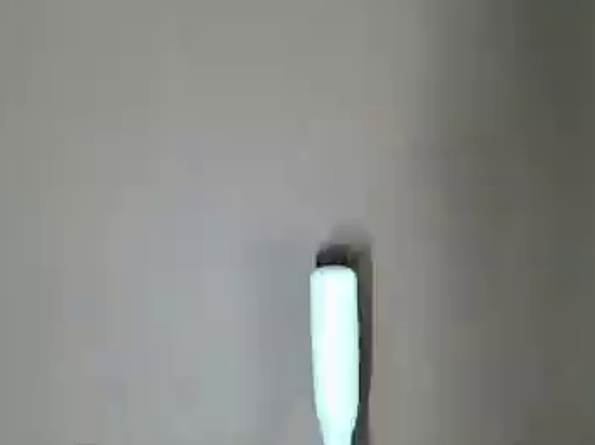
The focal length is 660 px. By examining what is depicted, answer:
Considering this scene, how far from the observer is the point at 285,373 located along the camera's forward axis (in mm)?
600

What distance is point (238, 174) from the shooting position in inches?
23.01

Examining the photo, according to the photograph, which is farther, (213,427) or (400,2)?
(213,427)

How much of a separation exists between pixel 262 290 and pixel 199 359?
0.089 meters

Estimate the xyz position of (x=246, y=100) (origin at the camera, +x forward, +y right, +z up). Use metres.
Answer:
(0.577, -0.043, 0.106)

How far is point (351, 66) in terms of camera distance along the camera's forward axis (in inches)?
22.25

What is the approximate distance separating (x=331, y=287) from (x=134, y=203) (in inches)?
7.72

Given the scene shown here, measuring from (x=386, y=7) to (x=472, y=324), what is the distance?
287 mm

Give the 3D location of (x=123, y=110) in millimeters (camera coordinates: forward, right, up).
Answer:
(589, -151, 98)

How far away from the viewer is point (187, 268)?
598 millimetres

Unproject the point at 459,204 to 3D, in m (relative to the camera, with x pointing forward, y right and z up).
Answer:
(0.568, 0.142, 0.015)

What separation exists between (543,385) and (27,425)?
0.486 meters

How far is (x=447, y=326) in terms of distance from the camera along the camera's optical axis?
58.0 centimetres

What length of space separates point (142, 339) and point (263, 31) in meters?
0.298

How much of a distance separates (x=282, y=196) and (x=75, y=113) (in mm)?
197

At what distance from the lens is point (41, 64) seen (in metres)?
0.592

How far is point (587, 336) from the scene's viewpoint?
0.570 metres

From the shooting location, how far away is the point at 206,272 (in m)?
0.597

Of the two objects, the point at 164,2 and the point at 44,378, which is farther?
the point at 44,378

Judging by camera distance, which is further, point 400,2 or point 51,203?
point 51,203

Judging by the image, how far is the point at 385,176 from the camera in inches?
22.50
